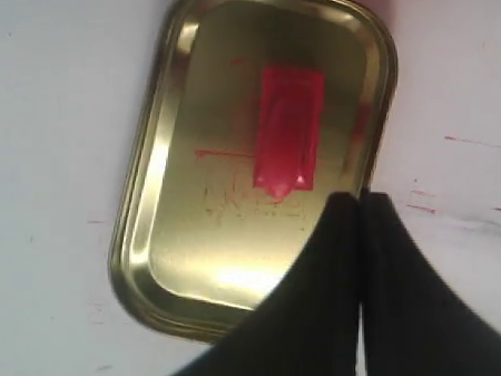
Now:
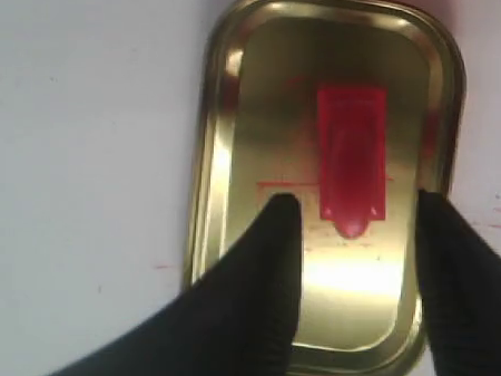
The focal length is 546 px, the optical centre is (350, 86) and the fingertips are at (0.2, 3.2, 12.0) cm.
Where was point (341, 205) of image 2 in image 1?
[272, 173]
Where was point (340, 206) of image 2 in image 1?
[271, 174]
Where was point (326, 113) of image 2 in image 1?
[268, 89]
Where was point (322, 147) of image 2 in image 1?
[260, 120]
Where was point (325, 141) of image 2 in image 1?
[264, 114]
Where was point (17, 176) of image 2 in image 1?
out of view
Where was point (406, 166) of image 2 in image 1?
[337, 148]
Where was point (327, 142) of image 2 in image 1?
[266, 115]
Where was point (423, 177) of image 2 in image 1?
[351, 160]
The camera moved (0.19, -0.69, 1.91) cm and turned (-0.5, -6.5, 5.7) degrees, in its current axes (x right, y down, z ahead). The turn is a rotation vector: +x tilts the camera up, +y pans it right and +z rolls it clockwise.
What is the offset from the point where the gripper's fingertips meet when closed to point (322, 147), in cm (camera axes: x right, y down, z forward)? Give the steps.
Same point in image 1: (260, 120)
Lens distortion: small
Corrected for the turn = (260, 120) rotated by (0.5, 6.5, -5.7) degrees = (326, 120)
Parallax in y = 120 - 147 = -27 px
Pixels from centre = 120 - 86 = 34 px
Depth = (focal length × move down - pixels from centre × move ahead) / parallax = (546 × (-0.69) - 34 × 1.91) / (-27) = (-376.74 - 64.94) / (-27) = -441.68 / (-27) = 16.4 cm
Right of the camera = (x - centre x) × depth / focal length = (322 - 350) × 16.4 / 546 = -0.8 cm
Down from the camera = (y - centre y) × depth / focal length = (147 - 86) × 16.4 / 546 = 1.8 cm
From the fingertips = (right, down, depth) - fingertips = (-0.8, 1.8, 16.4) - (0.2, 3.2, 12.0) = (-1.0, -1.4, 4.4) cm
Between the fingers? no
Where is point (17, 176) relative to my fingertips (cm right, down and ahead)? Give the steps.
Same point in image 1: out of view, so can't triangulate
Estimated depth ≈ 19.8 cm
Right of the camera ≈ -11.9 cm
Down from the camera ≈ 3.2 cm
From the fingertips = (right, down, depth) - fingertips = (-11.9, 3.2, 19.8) - (0.2, 3.2, 12.0) = (-12.1, 0.0, 7.8) cm
Between the fingers? no
